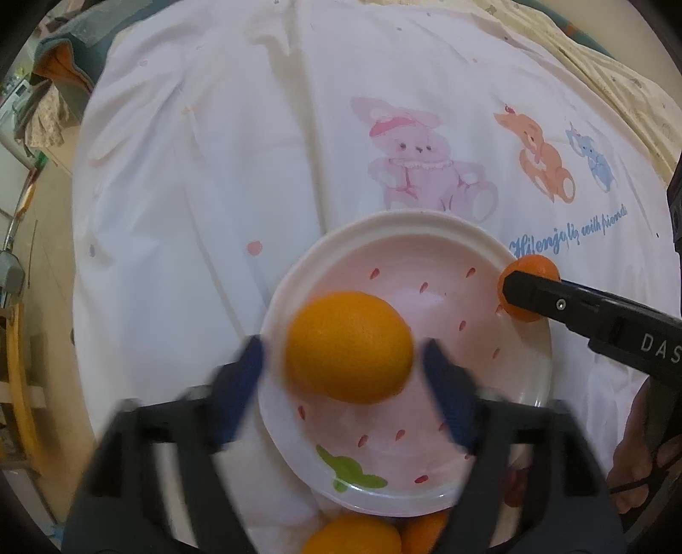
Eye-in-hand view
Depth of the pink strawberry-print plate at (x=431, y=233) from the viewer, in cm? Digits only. 16.7
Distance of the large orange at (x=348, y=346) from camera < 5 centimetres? No
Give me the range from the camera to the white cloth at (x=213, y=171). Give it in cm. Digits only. 17.4
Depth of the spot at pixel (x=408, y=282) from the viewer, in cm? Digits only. 17.4
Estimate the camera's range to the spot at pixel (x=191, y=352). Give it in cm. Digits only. 13.4
